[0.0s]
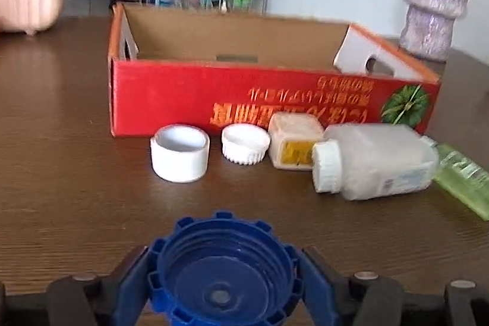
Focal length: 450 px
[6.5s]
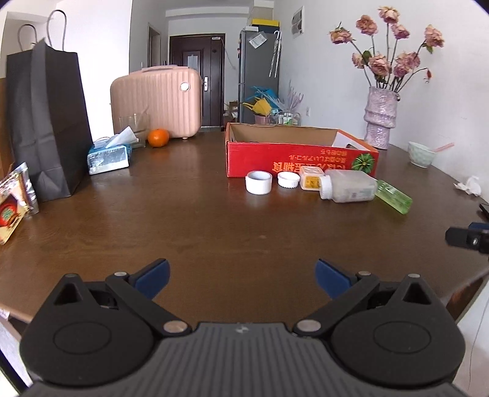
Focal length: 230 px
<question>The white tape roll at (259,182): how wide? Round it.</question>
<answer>4 centimeters</answer>
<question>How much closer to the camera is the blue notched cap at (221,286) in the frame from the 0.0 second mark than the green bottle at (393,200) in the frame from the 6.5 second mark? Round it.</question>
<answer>20 centimeters</answer>
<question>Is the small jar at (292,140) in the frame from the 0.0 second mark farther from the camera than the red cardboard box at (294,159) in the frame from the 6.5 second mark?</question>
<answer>no</answer>
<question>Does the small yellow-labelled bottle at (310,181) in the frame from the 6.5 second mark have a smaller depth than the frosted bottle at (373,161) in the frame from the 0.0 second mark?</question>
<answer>no</answer>
